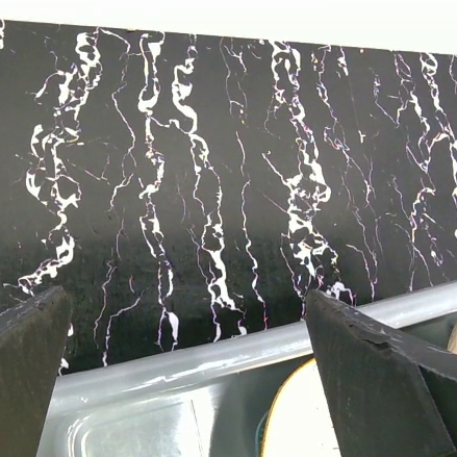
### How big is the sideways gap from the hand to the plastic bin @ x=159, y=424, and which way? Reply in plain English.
The arm's lateral step to align the jaws with the plastic bin is 3.0cm to the left.

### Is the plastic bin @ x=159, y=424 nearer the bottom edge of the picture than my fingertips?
Yes.

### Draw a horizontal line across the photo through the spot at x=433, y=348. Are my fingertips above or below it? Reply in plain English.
In the photo, the fingertips are above the spot at x=433, y=348.

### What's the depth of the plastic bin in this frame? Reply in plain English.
Seen from the camera, the plastic bin lies at a depth of 36.3cm.

